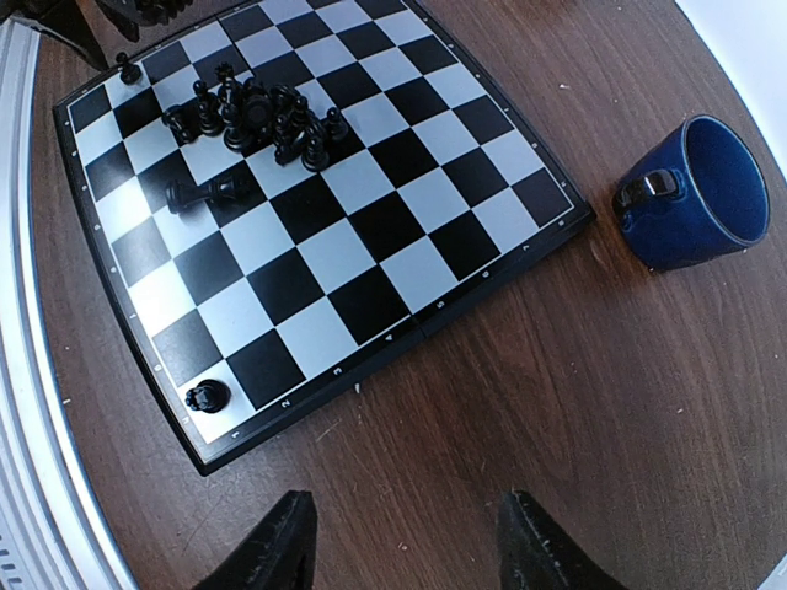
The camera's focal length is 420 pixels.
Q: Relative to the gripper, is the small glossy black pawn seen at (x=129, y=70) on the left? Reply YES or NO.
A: YES
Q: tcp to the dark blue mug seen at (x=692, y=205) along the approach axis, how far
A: roughly 13.3 cm
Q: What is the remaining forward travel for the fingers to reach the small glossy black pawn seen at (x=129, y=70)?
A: roughly 19.5 cm
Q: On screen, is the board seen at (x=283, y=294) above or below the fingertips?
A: above
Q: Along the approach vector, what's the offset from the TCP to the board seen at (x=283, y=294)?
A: roughly 13.1 cm
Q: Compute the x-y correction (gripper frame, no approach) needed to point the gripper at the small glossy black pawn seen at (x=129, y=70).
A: left: 18.6 cm, up: 13.9 cm
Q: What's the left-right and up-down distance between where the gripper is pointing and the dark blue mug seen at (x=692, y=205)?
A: right: 16.3 cm, up: 5.4 cm
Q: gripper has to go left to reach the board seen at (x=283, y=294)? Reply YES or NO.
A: YES
